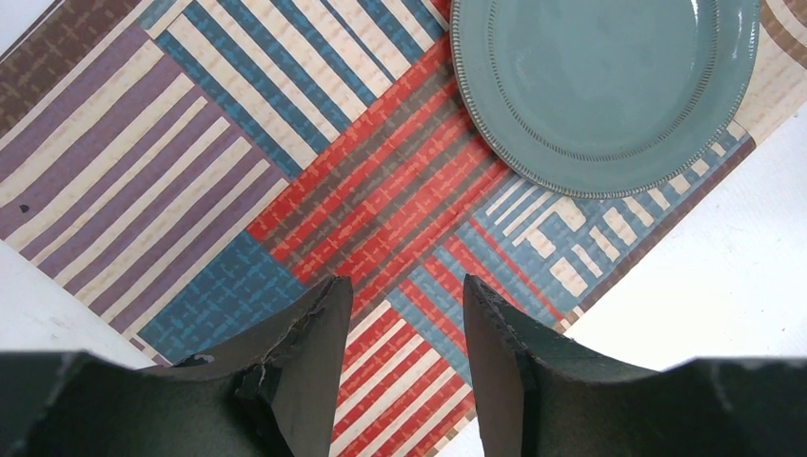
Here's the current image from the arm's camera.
In the photo, the plate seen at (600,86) is found to the right of the gripper.
Depth-wise, along the approach, the plate lies in front of the fingers by 188 millimeters.
